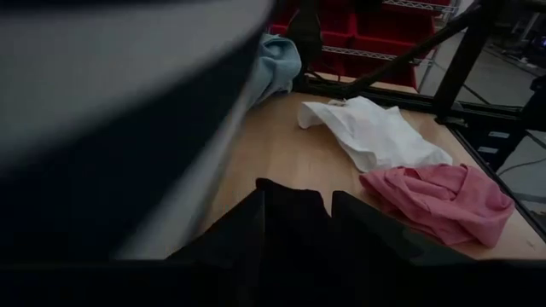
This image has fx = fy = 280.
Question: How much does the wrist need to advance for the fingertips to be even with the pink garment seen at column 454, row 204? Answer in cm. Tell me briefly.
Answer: Close to 20.6 cm.

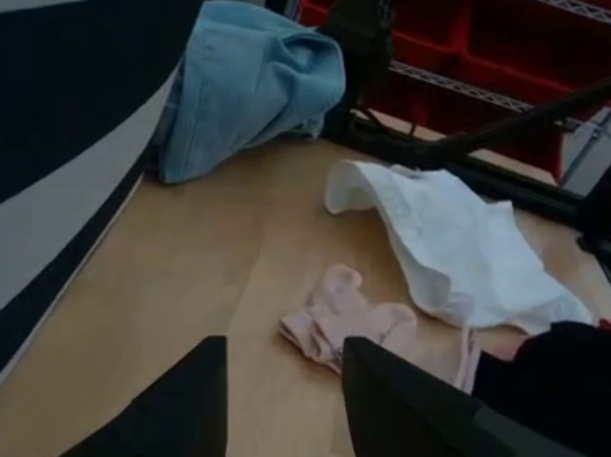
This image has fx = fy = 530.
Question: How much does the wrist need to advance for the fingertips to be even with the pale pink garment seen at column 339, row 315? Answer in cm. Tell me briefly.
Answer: Close to 28.2 cm.

